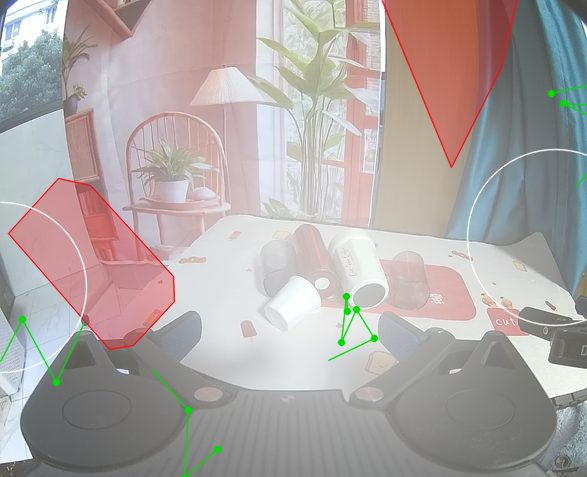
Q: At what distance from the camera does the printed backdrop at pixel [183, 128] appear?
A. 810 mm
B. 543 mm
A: A
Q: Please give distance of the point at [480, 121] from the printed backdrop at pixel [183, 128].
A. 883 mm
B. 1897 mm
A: A
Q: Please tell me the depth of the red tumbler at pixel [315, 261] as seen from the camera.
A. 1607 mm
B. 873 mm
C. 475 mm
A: C
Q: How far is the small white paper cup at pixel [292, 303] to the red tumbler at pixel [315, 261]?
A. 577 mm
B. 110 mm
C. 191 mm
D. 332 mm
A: B
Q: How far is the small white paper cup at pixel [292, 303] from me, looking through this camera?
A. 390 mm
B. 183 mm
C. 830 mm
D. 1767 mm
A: A
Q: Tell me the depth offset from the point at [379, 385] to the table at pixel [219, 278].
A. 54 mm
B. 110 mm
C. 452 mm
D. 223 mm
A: C
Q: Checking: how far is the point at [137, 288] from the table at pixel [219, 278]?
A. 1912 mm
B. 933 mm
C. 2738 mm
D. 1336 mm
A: B
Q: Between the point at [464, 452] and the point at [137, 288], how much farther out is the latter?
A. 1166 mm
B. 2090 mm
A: A
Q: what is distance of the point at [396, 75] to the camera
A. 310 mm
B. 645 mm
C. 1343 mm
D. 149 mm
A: B
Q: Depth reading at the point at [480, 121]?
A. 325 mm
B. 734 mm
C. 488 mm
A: C
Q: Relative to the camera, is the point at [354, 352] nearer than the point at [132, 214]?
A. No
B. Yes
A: B
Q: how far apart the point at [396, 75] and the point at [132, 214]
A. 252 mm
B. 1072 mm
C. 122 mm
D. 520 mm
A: B
